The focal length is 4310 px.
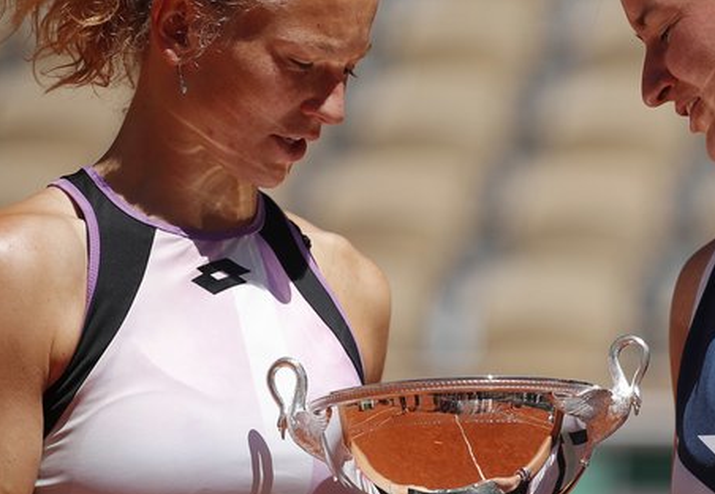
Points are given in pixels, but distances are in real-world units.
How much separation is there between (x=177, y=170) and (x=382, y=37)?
1112 centimetres

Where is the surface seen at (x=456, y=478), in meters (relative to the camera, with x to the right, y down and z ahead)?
(0.09, 0.21, 3.89)

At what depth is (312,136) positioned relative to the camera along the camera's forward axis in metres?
4.04

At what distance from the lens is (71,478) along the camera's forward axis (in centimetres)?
379

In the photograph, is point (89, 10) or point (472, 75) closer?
point (89, 10)

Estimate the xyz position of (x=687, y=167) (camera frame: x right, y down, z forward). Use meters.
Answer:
(1.06, -0.26, 13.78)

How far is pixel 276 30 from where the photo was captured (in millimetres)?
3964

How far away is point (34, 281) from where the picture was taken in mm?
3767

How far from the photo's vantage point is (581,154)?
13.3m

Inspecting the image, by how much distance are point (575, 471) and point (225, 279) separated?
1.23 feet

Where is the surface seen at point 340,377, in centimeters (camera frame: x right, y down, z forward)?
(-2, 12, 411)

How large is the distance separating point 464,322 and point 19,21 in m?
7.99

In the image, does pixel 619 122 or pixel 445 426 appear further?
pixel 619 122

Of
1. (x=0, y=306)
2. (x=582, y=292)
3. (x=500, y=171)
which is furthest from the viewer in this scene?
(x=500, y=171)

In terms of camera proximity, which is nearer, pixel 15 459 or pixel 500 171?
pixel 15 459

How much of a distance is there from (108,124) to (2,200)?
1.35 m

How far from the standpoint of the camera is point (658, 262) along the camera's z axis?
12.7 m

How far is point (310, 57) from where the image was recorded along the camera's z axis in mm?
3984

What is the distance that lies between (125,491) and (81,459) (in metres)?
0.05

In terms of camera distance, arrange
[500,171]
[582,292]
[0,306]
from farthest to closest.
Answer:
[500,171]
[582,292]
[0,306]

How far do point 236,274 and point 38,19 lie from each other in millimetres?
388

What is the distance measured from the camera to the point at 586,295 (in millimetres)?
11672

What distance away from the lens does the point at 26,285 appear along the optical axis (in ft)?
12.3
